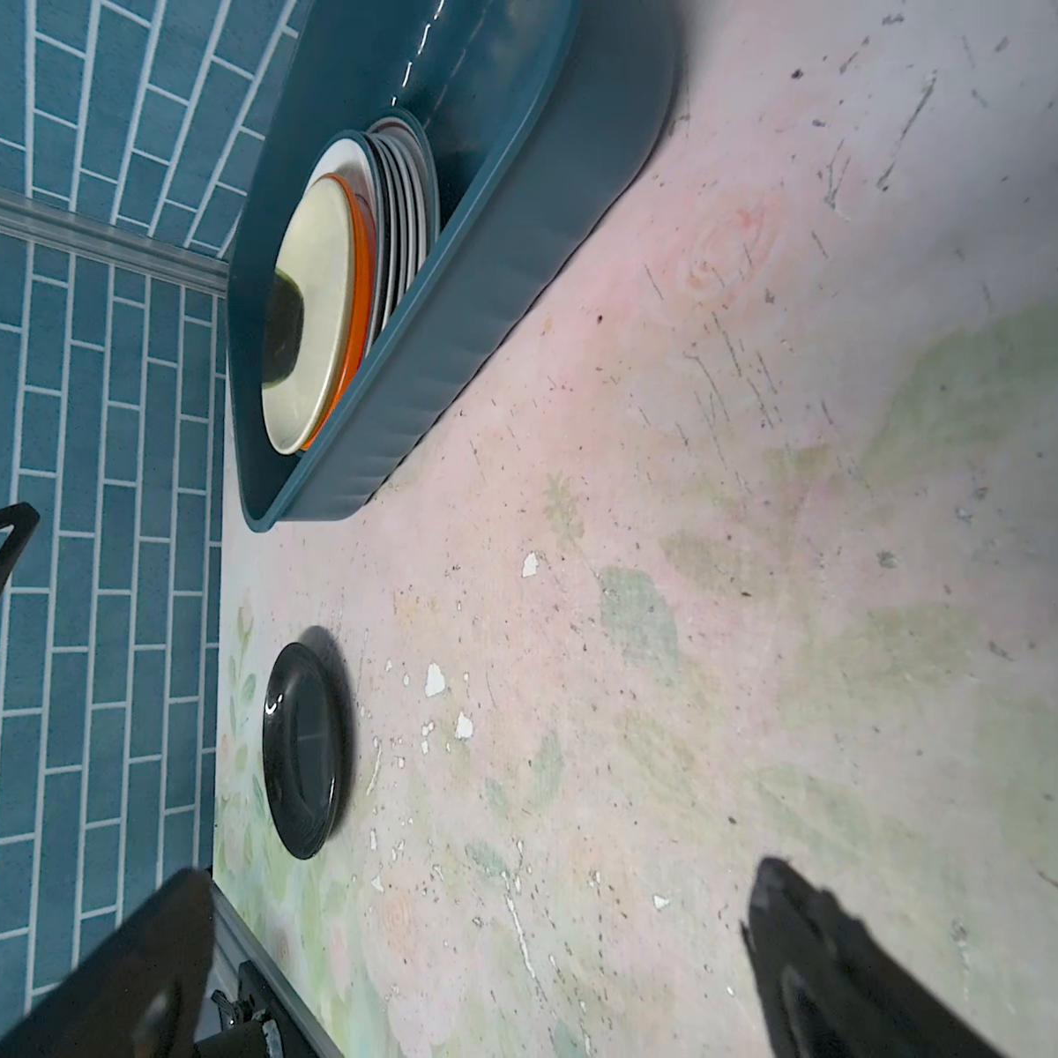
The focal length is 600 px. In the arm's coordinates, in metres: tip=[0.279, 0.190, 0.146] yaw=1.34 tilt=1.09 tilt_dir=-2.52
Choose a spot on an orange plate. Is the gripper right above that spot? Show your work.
Orange plate: pixel (359, 211)
Where the gripper would land: (846, 787)
Gap right in the image ≈ -0.188 m
Gap up in the image ≈ 0.257 m
Image right, in the arm's axes = (cos(yaw), sin(yaw)) = (cos(1.34), sin(1.34)) = (0.229, 0.973)
Image up, in the arm's axes = (-sin(yaw), cos(yaw)) = (-0.973, 0.229)
Move = gap right × image right + gap up × image up = -0.188 × (0.229, 0.973) + 0.257 × (-0.973, 0.229) = (-0.293, -0.124) m
New position = tip + move = (0.279, 0.190) + (-0.293, -0.124) = (-0.014, 0.066) m
Length of the move = √((-0.293)² + (-0.124)²) = 0.318 m
Lined up (within 0.02 m)? 0.318 ≥ 0.02, so no
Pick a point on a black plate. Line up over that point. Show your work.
Black plate: pixel (306, 755)
Where the gripper would land: (846, 787)
Gap right in the image ≈ -0.388 m
Gap up in the image ≈ -0.037 m (measured parallel to the ground, though from here the point appears above the landing spot)
Image right, in the arm's axes = (cos(yaw), sin(yaw)) = (cos(1.34), sin(1.34)) = (0.229, 0.973)
Image up, in the arm's axes = (-sin(yaw), cos(yaw)) = (-0.973, 0.229)
Move = gap right × image right + gap up × image up = -0.388 × (0.229, 0.973) + (-0.037) × (-0.973, 0.229) = (-0.053, -0.386) m
New position = tip + move = (0.279, 0.190) + (-0.053, -0.386) = (0.226, -0.196) m
Length of the move = √((-0.053)² + (-0.386)²) = 0.390 m
Lined up before moving (within 0.02 m)? 0.390 ≥ 0.02, so no
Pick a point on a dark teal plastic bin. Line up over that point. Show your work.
Dark teal plastic bin: pixel (535, 85)
Where the gripper would land: (846, 787)
Gap right in the image ≈ -0.035 m
Gap up in the image ≈ 0.197 m
Image right, in the arm's axes = (cos(yaw), sin(yaw)) = (cos(1.34), sin(1.34)) = (0.229, 0.973)
Image up, in the arm's axes = (-sin(yaw), cos(yaw)) = (-0.973, 0.229)
Move = gap right × image right + gap up × image up = -0.035 × (0.229, 0.973) + 0.197 × (-0.973, 0.229) = (-0.200, 0.011) m
New position = tip + move = (0.279, 0.190) + (-0.200, 0.011) = (0.079, 0.201) m
Length of the move = √((-0.200)² + 0.011²) = 0.200 m
Lined up before moving (within 0.02 m)? 0.200 ≥ 0.02, so no
